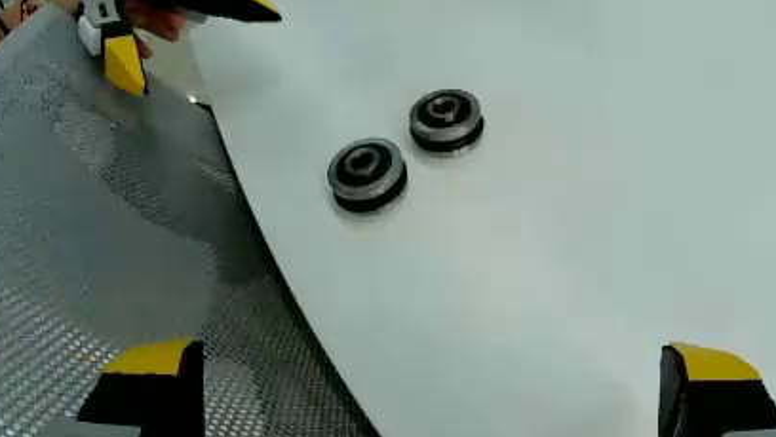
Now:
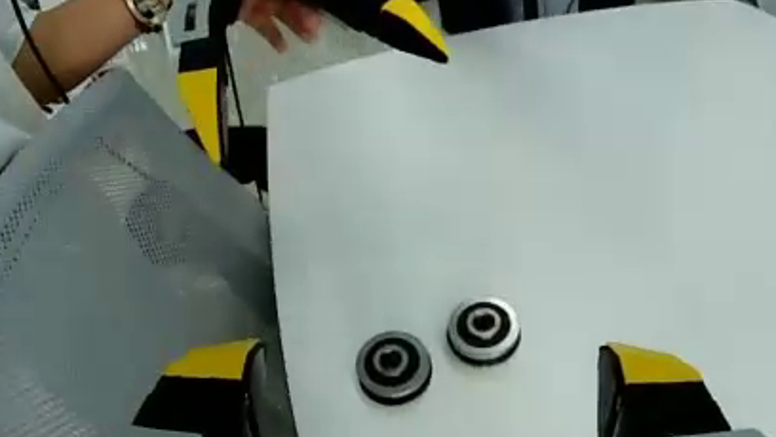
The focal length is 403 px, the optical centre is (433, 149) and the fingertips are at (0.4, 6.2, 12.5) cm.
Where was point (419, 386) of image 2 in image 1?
[394, 182]
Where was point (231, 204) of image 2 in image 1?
[171, 116]
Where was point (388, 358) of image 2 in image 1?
[359, 160]
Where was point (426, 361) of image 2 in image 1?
[398, 156]
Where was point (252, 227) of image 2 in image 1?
[195, 131]
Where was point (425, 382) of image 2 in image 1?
[400, 178]
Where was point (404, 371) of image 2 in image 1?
[376, 168]
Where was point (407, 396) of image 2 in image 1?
[385, 188]
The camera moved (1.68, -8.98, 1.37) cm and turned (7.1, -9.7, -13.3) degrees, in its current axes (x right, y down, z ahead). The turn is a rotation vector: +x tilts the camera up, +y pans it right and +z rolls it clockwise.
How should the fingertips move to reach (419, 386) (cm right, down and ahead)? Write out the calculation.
Same point in image 1: (394, 182)
Lens distortion: too large to triangulate
Estimated depth ≈ 19.2 cm
Right of the camera ≈ -0.8 cm
Down from the camera ≈ 12.9 cm
Offset = (right, down, depth) - fingertips = (-0.8, 12.9, 19.2) - (0.4, 6.2, 12.5) = (-1.2, 6.7, 6.7) cm
Between the fingers? no
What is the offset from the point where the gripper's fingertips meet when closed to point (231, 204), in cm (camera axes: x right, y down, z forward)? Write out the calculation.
Same point in image 1: (171, 116)
Lens distortion: too large to triangulate
Estimated depth ≈ 32.2 cm
Right of the camera ≈ -17.8 cm
Down from the camera ≈ 4.8 cm
Offset = (right, down, depth) - fingertips = (-17.8, 4.8, 32.2) - (0.4, 6.2, 12.5) = (-18.2, -1.4, 19.7) cm
Between the fingers? no
